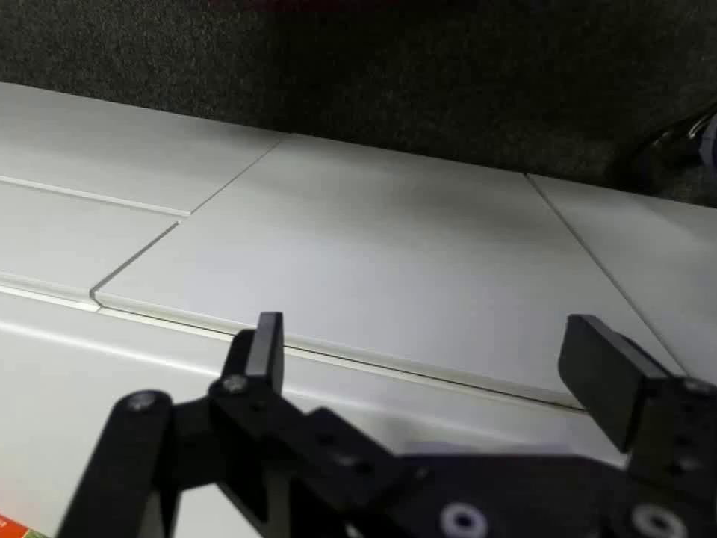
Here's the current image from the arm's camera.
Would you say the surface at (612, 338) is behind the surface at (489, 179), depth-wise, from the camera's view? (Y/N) N
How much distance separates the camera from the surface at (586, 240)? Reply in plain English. Depth: 703 mm.
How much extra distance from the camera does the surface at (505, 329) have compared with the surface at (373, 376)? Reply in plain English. Depth difference is 86 mm.
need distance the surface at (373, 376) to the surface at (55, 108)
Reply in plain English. Around 877 mm.
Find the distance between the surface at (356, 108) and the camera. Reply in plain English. The surface at (356, 108) sits about 1055 mm away.
